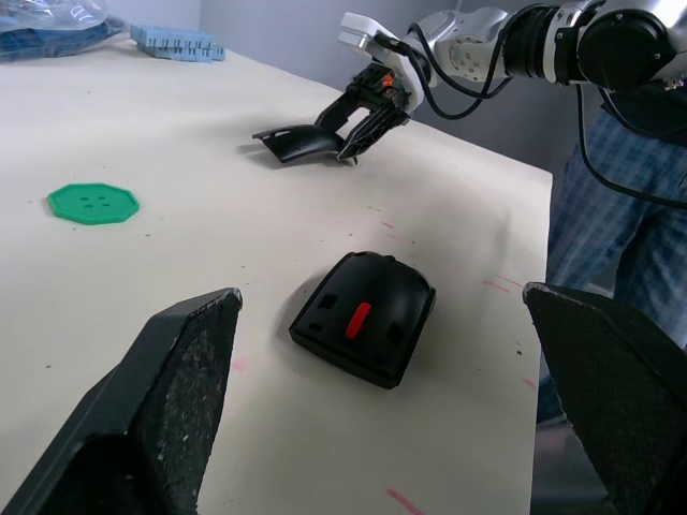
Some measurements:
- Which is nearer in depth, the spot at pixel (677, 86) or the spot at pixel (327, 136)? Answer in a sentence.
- The spot at pixel (677, 86) is closer to the camera.
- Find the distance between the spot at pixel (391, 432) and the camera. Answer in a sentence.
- It's about 17.8 cm away.
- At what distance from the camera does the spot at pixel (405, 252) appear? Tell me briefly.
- Somewhere near 32.0 cm.
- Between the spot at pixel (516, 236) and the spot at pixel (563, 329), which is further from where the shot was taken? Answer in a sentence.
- The spot at pixel (516, 236) is further away.
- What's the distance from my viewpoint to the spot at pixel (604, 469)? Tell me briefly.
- Estimated at 7.2 cm.
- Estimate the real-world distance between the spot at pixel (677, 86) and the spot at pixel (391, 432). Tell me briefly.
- Roughly 35.7 cm in a straight line.
